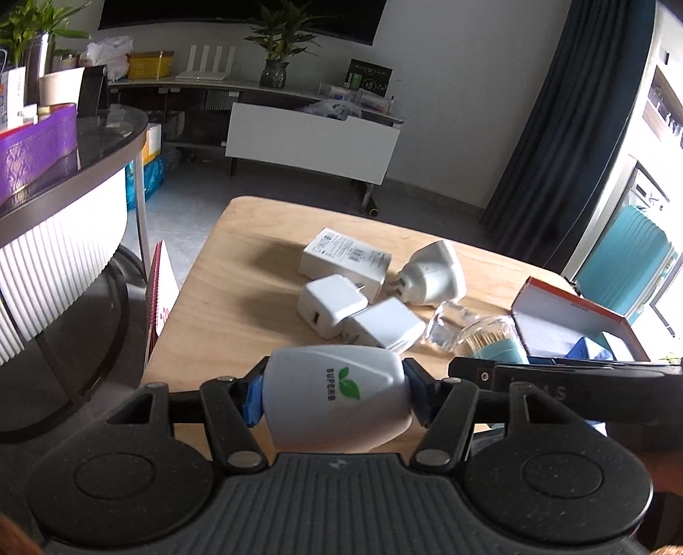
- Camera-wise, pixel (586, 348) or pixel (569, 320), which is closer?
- pixel (586, 348)
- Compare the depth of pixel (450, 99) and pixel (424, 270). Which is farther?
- pixel (450, 99)
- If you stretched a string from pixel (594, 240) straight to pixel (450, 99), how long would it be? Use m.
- 1.036 metres
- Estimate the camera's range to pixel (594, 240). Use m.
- 1.272 metres
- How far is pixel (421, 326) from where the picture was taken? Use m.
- 0.236 metres
